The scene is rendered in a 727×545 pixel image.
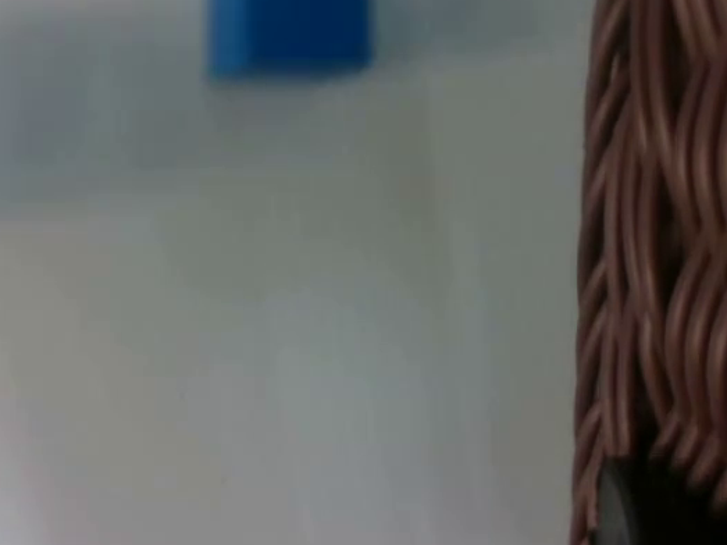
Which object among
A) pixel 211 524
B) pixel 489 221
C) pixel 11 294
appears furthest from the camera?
pixel 489 221

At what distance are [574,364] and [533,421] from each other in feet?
0.070

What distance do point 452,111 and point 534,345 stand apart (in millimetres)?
70

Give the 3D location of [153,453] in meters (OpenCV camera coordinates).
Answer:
(-0.049, 0.043, 0.200)

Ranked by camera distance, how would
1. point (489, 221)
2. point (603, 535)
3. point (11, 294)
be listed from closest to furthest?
point (603, 535) → point (11, 294) → point (489, 221)

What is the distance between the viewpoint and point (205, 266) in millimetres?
204

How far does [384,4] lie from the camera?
0.221 metres

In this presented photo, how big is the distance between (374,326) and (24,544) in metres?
0.097

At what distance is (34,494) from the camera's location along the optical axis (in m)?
0.190

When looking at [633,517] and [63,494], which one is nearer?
[633,517]

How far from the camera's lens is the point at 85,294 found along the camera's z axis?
19.3cm

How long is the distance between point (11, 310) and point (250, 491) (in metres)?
0.071

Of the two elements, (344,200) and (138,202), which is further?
(344,200)

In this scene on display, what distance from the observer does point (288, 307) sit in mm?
213

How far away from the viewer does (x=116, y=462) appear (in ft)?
0.646

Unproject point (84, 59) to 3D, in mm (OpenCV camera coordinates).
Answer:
(-62, -47, 191)

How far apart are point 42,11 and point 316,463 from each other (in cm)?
12.4

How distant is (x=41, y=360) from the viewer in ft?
0.621

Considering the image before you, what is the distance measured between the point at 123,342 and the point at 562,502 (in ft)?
0.446

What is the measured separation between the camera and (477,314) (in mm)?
236

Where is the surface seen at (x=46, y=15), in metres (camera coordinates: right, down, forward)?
(-0.069, -0.056, 0.187)

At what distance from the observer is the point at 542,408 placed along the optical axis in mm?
247

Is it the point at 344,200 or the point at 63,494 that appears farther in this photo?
the point at 344,200
